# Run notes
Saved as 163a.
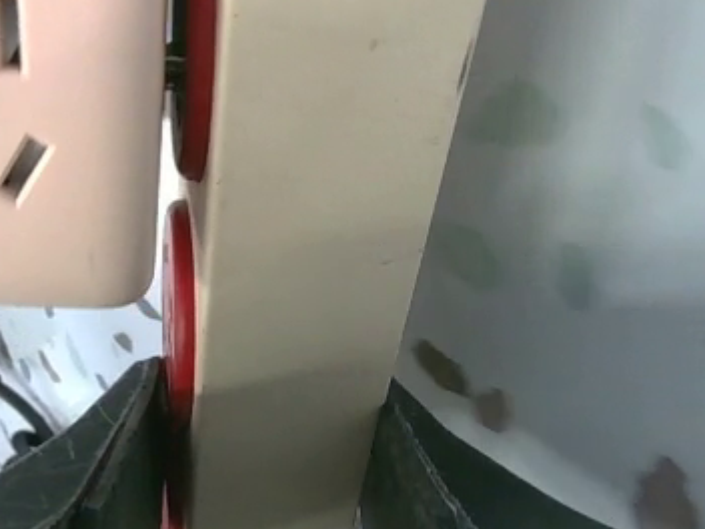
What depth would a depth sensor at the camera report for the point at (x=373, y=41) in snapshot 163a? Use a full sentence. The z-distance from the camera to the point at (x=373, y=41) in snapshot 163a is 8.6 cm.
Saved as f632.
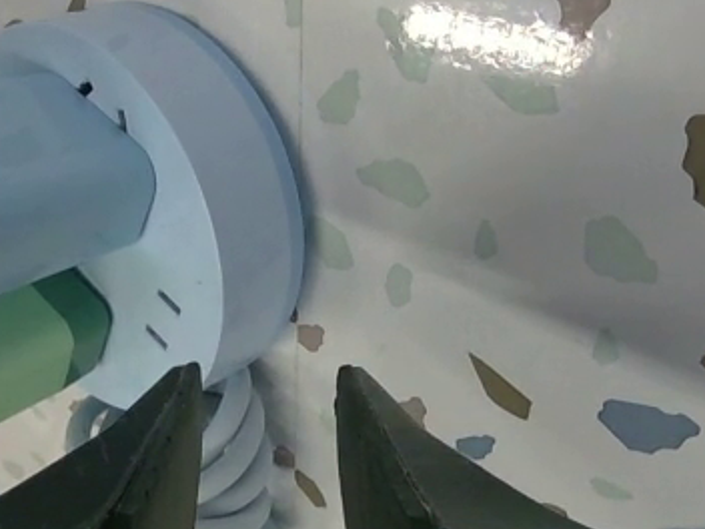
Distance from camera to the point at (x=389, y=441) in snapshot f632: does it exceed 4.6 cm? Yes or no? yes
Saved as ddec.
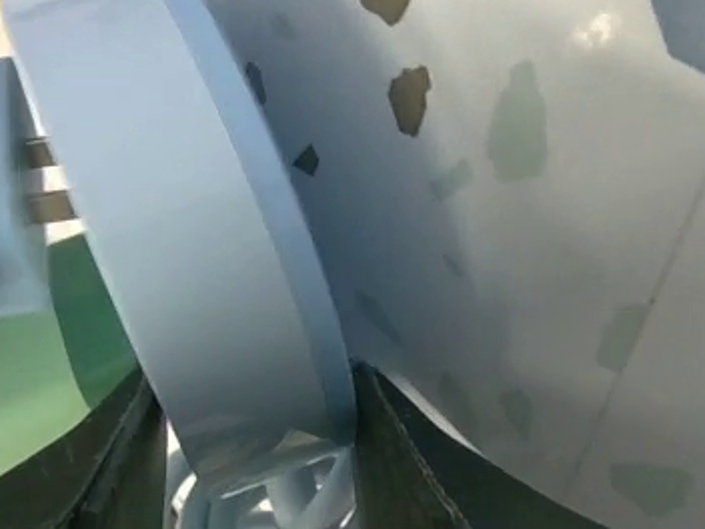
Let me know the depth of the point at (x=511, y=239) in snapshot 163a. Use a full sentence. From where the picture was taken, the point at (x=511, y=239) in snapshot 163a is about 13.2 cm away.
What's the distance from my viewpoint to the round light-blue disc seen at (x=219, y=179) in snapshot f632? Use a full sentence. The picture puts the round light-blue disc seen at (x=219, y=179) in snapshot f632 at a depth of 16.1 cm.
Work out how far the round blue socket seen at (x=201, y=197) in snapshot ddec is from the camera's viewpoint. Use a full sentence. In camera coordinates, the round blue socket seen at (x=201, y=197) in snapshot ddec has a depth of 10.5 cm.
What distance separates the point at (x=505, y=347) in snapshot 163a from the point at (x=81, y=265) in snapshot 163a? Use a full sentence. From the point at (x=505, y=347) in snapshot 163a to the point at (x=81, y=265) in snapshot 163a it is 7.9 cm.
